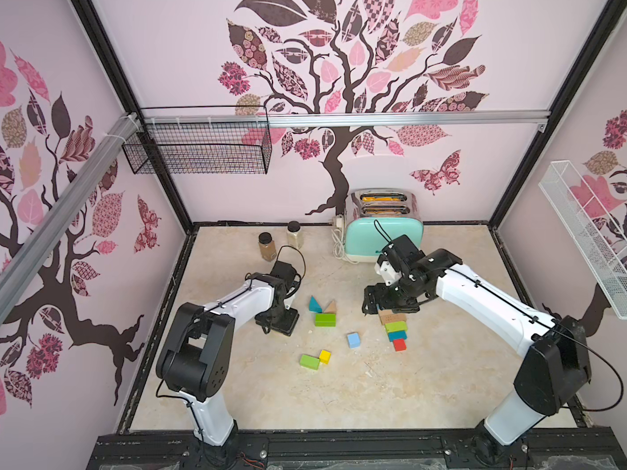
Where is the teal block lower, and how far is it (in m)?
(392, 336), 0.945 m
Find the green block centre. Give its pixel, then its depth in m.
(312, 363), 0.886 m
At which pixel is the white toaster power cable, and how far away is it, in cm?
(337, 230), 110.1 cm
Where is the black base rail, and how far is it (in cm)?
(576, 456), 74.6 cm
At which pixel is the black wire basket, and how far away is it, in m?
(149, 150), 0.985 m
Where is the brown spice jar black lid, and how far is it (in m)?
(268, 250), 1.081 m
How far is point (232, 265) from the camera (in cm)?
112.9
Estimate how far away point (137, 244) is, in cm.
95.8
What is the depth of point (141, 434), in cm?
81.0
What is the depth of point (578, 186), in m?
0.870
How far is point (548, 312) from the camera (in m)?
1.000
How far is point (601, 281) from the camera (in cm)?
75.0
